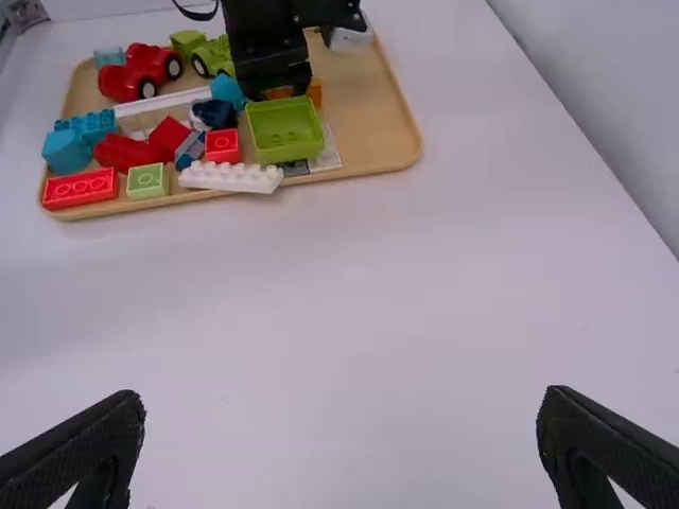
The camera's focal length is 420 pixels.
shallower of the green open-topped block near (286, 129) and the small blue block near (107, 55) = The green open-topped block.
depth to the red car near (152, 66) = 48.3 cm.
the green open-topped block near (286, 129) width = 6.6 cm.
